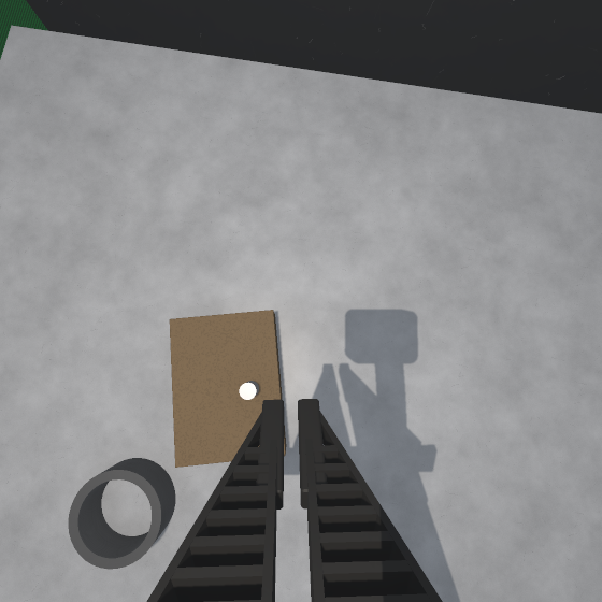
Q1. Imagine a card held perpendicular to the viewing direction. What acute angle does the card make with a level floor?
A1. 9 deg

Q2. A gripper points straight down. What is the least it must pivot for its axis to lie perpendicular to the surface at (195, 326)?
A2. 0 deg

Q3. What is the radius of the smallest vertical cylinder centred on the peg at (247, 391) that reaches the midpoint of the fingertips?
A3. 4.7 cm

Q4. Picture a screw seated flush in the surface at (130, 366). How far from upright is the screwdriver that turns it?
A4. 0 deg

